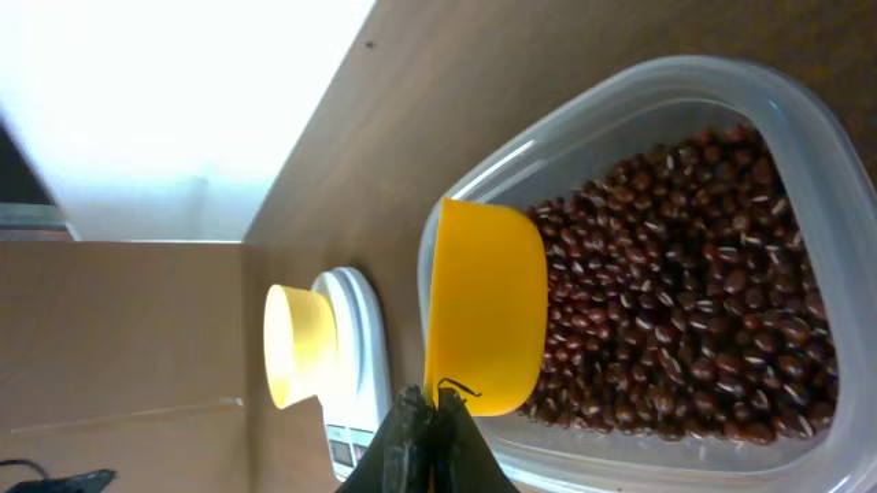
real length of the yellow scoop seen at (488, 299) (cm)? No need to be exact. 6 centimetres, roughly.
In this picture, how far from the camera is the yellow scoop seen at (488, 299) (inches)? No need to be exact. The depth is 4 inches.
